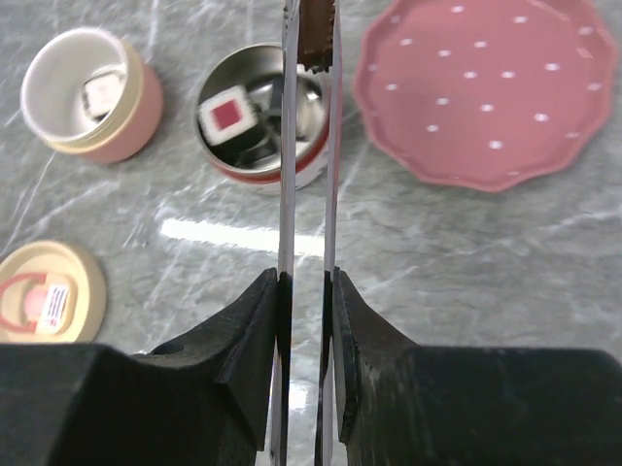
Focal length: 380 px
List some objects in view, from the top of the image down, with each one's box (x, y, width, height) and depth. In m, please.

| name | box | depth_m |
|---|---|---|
| pink scalloped plate | [354, 0, 264, 191] | 0.310 |
| beige round bowl | [20, 27, 143, 136] | 0.364 |
| metal bowl | [193, 44, 137, 139] | 0.318 |
| beige round bowl | [0, 241, 106, 103] | 0.352 |

